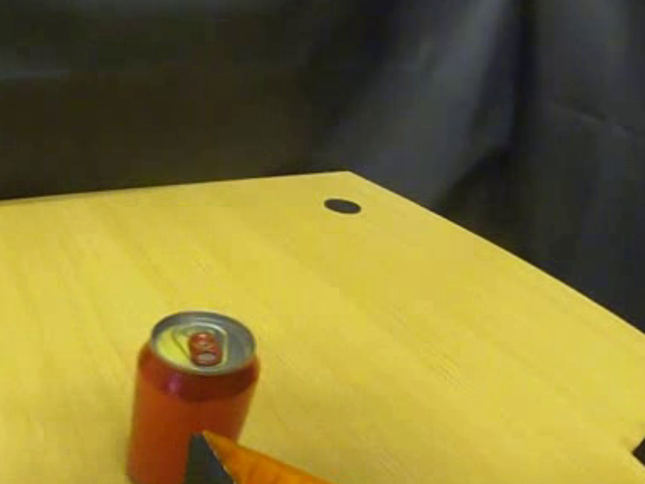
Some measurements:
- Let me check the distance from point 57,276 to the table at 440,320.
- 37.8 cm
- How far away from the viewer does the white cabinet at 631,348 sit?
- I can't tell, because I don't see any white cabinet.
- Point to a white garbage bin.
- I don't see a white garbage bin.
